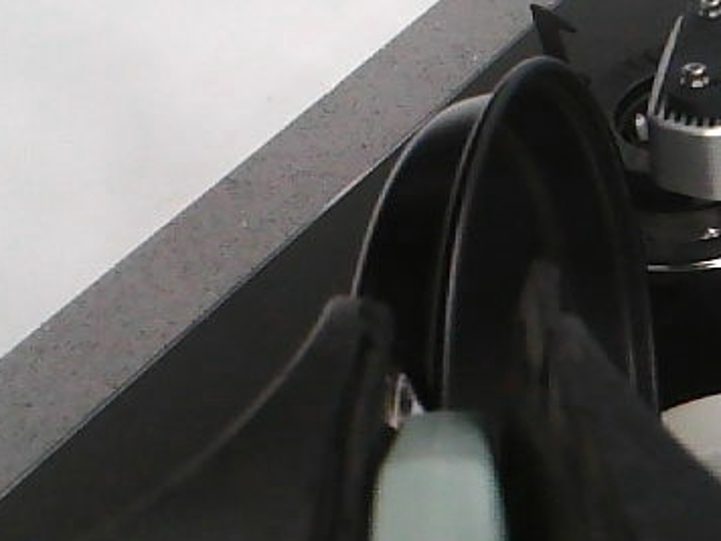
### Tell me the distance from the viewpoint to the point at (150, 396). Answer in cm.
55.5 centimeters or so.

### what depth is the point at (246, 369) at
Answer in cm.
Estimated at 54.3 centimeters.

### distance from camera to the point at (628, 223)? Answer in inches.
Roughly 10.2 inches.

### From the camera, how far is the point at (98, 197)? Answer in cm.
62.2 centimeters or so.

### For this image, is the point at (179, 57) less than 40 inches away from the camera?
yes

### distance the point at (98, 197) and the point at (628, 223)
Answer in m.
~0.431 meters

